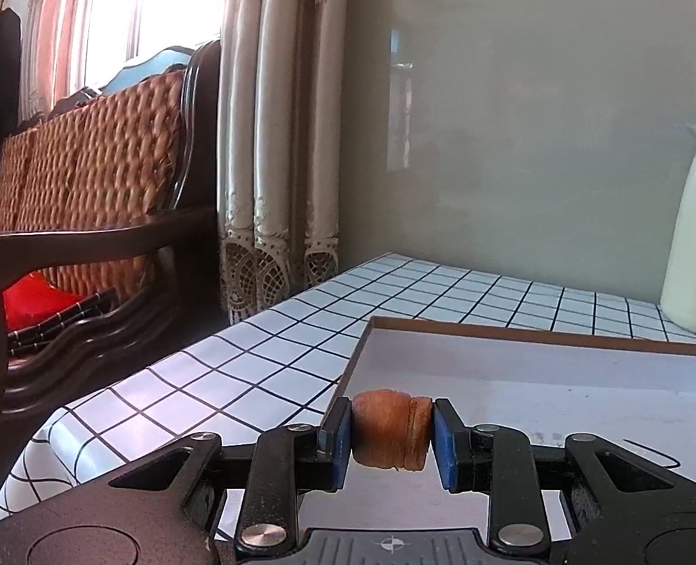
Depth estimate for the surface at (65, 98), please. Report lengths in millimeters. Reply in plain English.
Roughly 1167 mm.
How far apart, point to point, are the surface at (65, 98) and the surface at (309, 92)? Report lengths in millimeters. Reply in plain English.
Roughly 1090 mm.
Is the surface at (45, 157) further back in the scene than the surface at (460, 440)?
Yes.
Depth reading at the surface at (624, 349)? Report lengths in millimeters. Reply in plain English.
I'd say 304 mm.
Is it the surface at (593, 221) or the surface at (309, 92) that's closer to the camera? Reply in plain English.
Looks like the surface at (593, 221).
